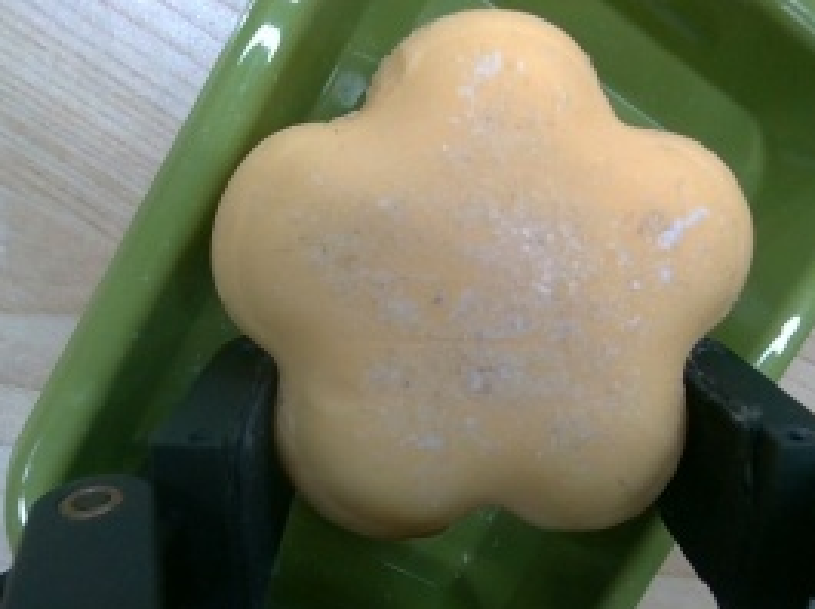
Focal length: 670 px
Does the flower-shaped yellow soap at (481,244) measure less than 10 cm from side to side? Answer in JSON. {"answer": true}
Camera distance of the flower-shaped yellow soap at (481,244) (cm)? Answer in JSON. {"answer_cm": 7.0}
